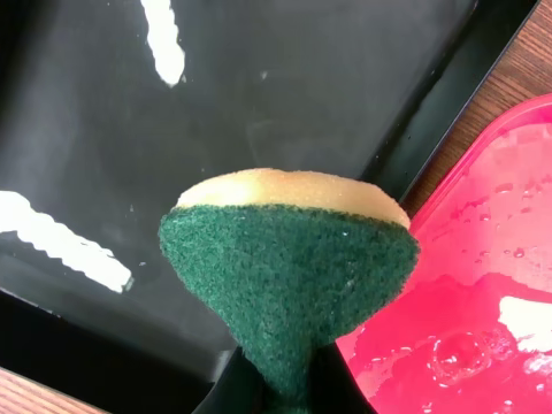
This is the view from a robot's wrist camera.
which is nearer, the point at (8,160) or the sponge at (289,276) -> The sponge at (289,276).
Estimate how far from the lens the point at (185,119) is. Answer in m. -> 0.179 m.
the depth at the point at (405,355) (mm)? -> 216 mm.
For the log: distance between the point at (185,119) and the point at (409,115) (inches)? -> 4.2 in.
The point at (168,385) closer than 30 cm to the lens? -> Yes.
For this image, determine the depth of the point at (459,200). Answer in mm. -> 189 mm.
